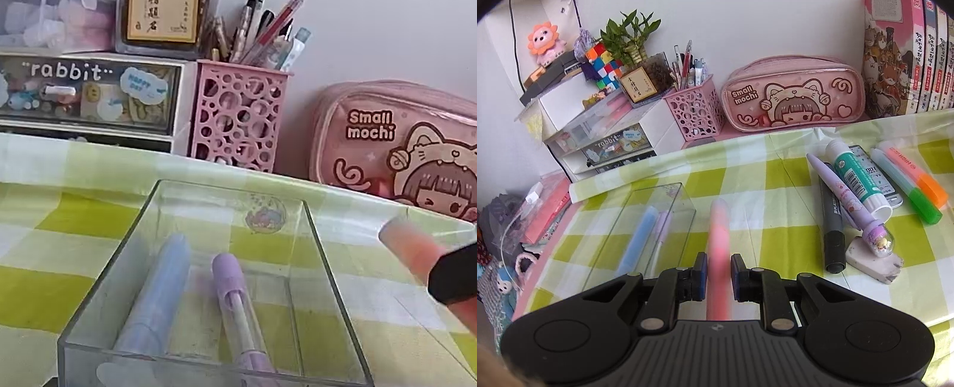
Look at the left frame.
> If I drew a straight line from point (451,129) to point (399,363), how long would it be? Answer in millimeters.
255 mm
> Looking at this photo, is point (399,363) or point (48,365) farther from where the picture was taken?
Point (399,363)
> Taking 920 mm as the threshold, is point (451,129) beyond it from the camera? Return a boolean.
False
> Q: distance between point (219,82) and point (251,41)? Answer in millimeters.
47 mm
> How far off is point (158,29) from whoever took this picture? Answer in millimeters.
424 mm
